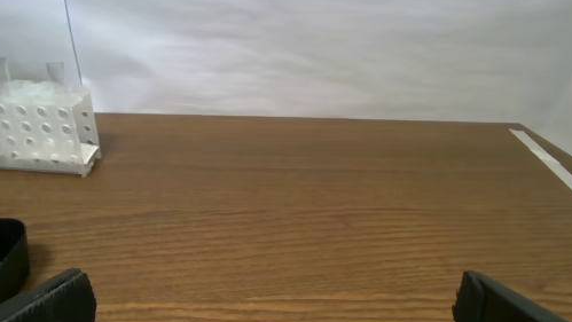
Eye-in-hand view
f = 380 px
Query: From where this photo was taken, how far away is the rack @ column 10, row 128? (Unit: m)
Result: around 0.408m
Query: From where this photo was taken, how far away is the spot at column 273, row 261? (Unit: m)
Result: around 0.345m
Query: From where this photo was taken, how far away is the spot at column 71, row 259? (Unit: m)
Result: around 0.321m
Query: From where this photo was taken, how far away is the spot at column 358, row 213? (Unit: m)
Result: around 0.424m
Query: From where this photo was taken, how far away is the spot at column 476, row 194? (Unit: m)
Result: around 0.482m
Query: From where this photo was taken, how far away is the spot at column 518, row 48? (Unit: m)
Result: around 0.641m
